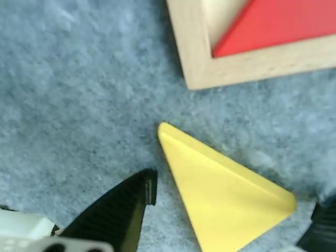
How far into the scene is the yellow triangle @ 223,191, counting from the camera?

It's roughly 117 mm from the lens.

Depth estimate for point 202,92, please.

It's roughly 96 mm from the lens.

How much more distant from the viewpoint is point 308,220 than point 133,107?

By about 23 mm.

